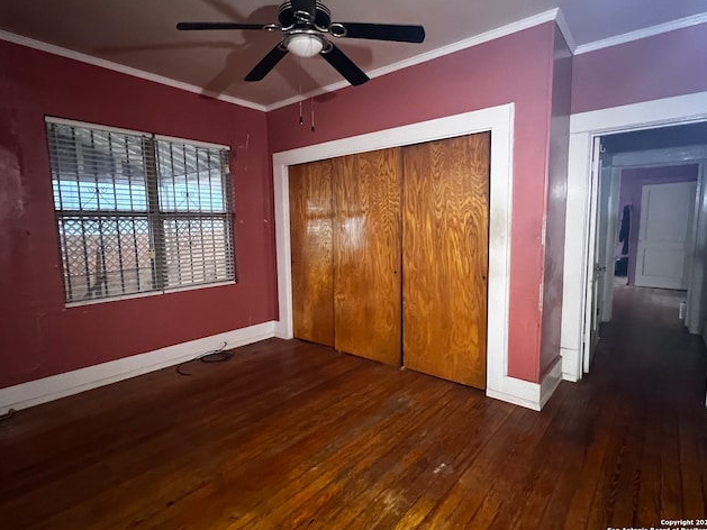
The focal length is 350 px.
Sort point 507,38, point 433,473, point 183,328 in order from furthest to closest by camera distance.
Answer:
point 183,328
point 507,38
point 433,473

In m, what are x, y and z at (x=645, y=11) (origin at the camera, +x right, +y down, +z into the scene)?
(1.83, -1.58, 2.21)

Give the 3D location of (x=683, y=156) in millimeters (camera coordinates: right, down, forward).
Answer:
(3820, -1255, 4092)

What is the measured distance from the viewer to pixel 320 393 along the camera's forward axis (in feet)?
9.24

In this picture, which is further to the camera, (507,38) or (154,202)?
(154,202)

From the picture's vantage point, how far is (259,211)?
4064mm

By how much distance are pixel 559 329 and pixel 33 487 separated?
11.8ft

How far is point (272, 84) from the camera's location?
3358 millimetres

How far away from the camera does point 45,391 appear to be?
2732mm

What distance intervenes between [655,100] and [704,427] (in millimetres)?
2175

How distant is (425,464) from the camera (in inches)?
77.4

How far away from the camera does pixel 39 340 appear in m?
2.69

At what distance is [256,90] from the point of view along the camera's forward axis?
3.51 meters

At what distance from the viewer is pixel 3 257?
2.52 metres

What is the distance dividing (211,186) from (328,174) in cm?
122

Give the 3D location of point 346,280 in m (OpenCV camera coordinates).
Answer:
(-0.07, 0.15, 3.60)

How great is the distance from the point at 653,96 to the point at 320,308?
3.26 m

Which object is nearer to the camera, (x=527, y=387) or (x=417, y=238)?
(x=527, y=387)

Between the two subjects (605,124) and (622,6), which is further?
(605,124)

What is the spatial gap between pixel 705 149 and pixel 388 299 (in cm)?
406

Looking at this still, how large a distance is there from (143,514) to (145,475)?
0.31 m

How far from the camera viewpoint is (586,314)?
118 inches

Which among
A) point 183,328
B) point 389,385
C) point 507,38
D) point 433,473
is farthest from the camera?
point 183,328
